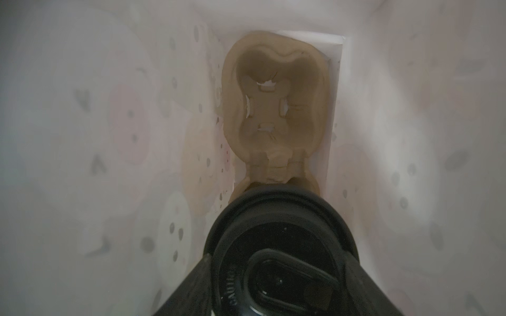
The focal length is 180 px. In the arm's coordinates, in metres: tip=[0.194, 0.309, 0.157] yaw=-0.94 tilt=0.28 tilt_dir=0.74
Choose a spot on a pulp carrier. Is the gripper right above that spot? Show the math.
Pulp carrier: pixel (273, 95)
Going straight down, the gripper lands at: (268, 263)
Gap right in the picture ~ 0.007 m
Gap up in the picture ~ 0.100 m
Picture right, in the arm's axes = (cos(yaw), sin(yaw)) = (cos(-0.94), sin(-0.94)) = (0.590, -0.808)
Picture up, in the arm's axes = (-sin(yaw), cos(yaw)) = (0.808, 0.590)
Move = gap right * picture right + gap up * picture up = 0.007 * (0.590, -0.808) + 0.100 * (0.808, 0.590) = (0.085, 0.053) m
New position = tip + move = (0.194, 0.309) + (0.085, 0.053) = (0.279, 0.362) m
Length of the move = sqrt(0.085**2 + 0.053**2) = 0.100 m
Lined up (within 0.02 m)? 0.100 >= 0.02, so no
